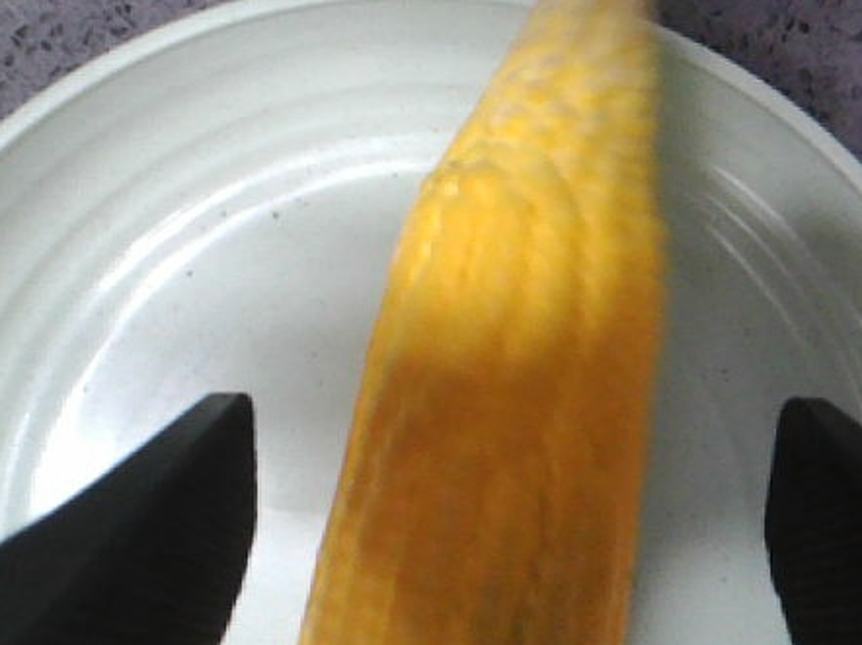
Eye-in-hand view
Tell me how to nudge the arm so it's aiming right at the cream plate. Use m. Use signs: + is right and up. Answer: (-0.062, 0.008)
how far is the cream plate in front of gripper along the direction its pointing
Use m. Answer: 0.058
